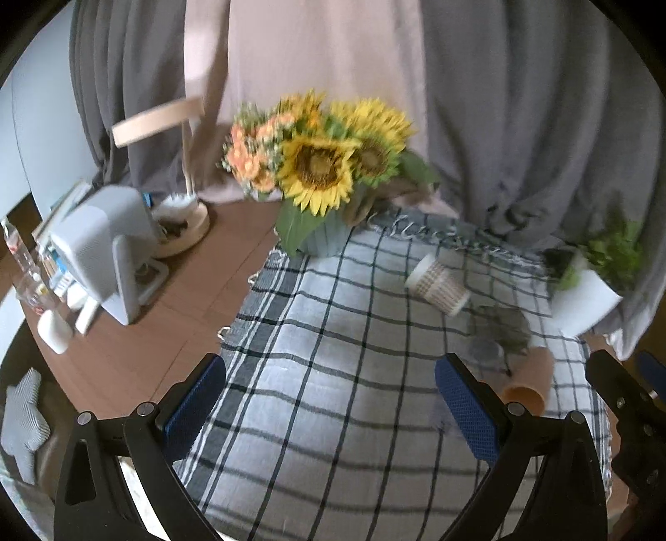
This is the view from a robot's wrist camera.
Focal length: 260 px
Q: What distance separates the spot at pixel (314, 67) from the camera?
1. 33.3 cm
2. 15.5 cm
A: 1.
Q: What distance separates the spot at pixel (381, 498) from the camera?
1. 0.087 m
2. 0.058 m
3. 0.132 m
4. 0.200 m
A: 4.
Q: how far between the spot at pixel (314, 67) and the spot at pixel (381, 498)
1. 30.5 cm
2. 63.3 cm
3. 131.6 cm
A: 2.
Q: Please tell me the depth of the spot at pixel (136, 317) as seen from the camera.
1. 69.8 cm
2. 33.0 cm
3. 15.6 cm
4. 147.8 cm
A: 2.
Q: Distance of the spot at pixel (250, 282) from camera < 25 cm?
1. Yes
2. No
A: 2.
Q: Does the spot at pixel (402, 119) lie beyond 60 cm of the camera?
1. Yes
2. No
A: 2.
